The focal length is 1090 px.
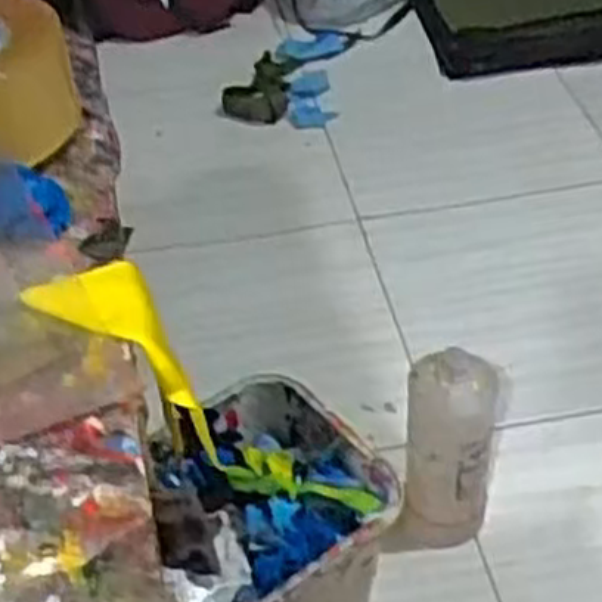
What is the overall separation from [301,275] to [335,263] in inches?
2.05

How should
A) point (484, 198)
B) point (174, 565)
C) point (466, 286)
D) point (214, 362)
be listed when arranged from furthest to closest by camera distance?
point (484, 198) → point (466, 286) → point (214, 362) → point (174, 565)

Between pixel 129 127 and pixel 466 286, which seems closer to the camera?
pixel 466 286

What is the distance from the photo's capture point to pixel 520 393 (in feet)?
4.326

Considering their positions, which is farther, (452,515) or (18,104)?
(452,515)

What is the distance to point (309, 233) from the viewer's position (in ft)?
4.938

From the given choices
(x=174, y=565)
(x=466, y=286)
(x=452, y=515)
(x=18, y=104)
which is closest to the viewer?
(x=18, y=104)

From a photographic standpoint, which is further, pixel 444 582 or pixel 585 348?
pixel 585 348

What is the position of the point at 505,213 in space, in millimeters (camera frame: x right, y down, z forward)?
(295, -127, 1581)

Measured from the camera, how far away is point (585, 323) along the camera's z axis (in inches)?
55.41

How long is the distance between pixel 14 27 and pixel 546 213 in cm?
112.8

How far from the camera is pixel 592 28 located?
74.25 inches

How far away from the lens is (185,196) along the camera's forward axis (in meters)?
1.687

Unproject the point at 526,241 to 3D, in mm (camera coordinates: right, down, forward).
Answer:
(312, -83, 1521)

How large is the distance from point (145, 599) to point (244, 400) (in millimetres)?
631

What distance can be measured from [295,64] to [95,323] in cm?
143.3

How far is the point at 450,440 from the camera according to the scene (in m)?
1.039

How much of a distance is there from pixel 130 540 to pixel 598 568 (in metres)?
0.873

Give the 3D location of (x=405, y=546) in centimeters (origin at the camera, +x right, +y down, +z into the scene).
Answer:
(10.7, 25.2, 114.6)

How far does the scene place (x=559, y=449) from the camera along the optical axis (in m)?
1.254

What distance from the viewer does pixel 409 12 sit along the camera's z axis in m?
1.989

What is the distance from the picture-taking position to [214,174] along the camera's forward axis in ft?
5.649

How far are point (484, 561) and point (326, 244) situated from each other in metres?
0.517
